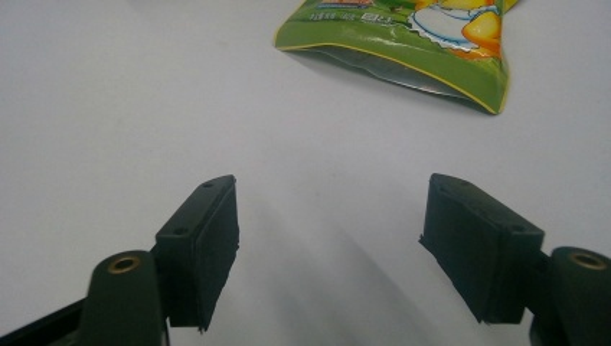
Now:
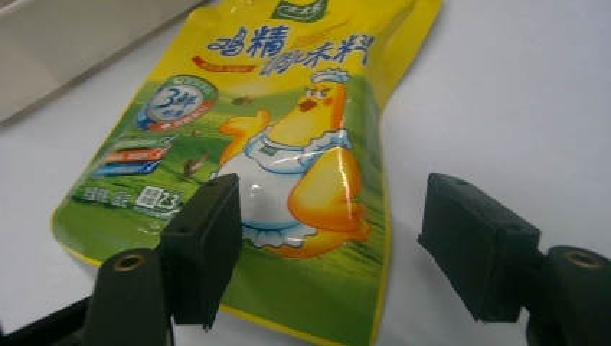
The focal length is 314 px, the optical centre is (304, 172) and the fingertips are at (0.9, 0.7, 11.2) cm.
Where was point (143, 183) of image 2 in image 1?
[362, 11]
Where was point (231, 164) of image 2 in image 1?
[423, 10]
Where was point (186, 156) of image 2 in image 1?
[388, 4]
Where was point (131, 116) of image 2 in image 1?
out of view
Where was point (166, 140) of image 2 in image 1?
out of view
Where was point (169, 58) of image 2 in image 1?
out of view
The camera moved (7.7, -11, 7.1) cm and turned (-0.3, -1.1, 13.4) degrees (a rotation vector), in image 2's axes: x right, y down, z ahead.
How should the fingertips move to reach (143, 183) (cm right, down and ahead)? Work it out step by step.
Match in image 1: (362, 11)
Lens distortion: small
With the camera's turn undone = (362, 11) rotated by (0.3, 1.1, -13.4) degrees = (329, -1)
Parallax in x = 329 - 143 = 186 px
Pixels from centre = 329 - 304 = 25 px
Depth = (focal length * move right - pixels from centre * move ahead) / parallax = (314 * 7.7 - 25 * 7.1) / 186 = (2417.8 - 177.5) / 186 = 2240.3 / 186 = 12.0 cm
Right of the camera = (x - centre x) * depth / focal length = (143 - 304) * 12.0 / 314 = -6.2 cm
Down from the camera = (y - centre y) * depth / focal length = (183 - 172) * 12.0 / 314 = 0.4 cm
From the fingertips = (right, down, depth) - fingertips = (-6.2, 0.4, 12.0) - (0.9, 0.7, 11.2) = (-7.1, -0.3, 0.8) cm
Is that point where the fingertips would close? no
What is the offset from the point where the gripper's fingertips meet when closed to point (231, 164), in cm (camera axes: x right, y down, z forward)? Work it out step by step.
Match in image 1: (423, 10)
Lens distortion: small
With the camera's turn undone = (423, 10) rotated by (0.3, 1.1, -13.4) degrees = (389, -17)
Parallax in y = -17 - 164 = -181 px
Pixels from centre = -17 - 172 = -189 px
Depth = (focal length * move down - pixels from centre * move ahead) / parallax = (314 * (-11) - (-189) * 7.1) / (-181) = (-3454 - (-1341.9)) / (-181) = -2112.1 / (-181) = 11.7 cm
Right of the camera = (x - centre x) * depth / focal length = (231 - 304) * 11.7 / 314 = -2.7 cm
Down from the camera = (y - centre y) * depth / focal length = (164 - 172) * 11.7 / 314 = -0.3 cm
From the fingertips = (right, down, depth) - fingertips = (-2.7, -0.3, 11.7) - (0.9, 0.7, 11.2) = (-3.6, -1.0, 0.5) cm
Is that point where the fingertips would close? maybe
